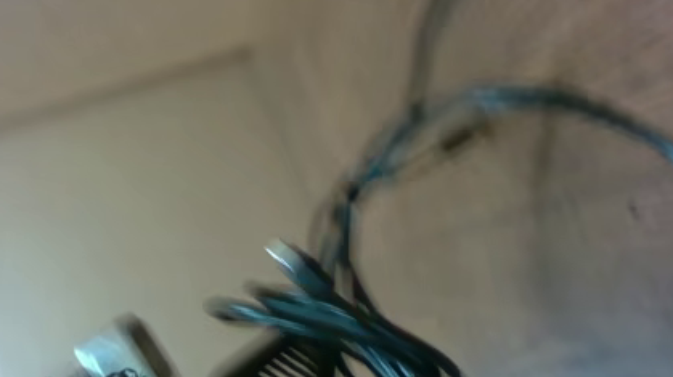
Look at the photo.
Of pixel (x=537, y=339) and pixel (x=521, y=64), the one in front from the camera's view is pixel (x=521, y=64).
The depth of pixel (x=175, y=28) is 0.843 meters.
A straight line from pixel (x=175, y=28) to pixel (x=537, y=339) would be 0.719 meters long.
The z-distance from the camera to pixel (x=256, y=260) is 1.002 meters.
The photo places pixel (x=233, y=273) at a depth of 0.989 meters.
The range from the camera to pixel (x=142, y=166) is 1.000 meters.
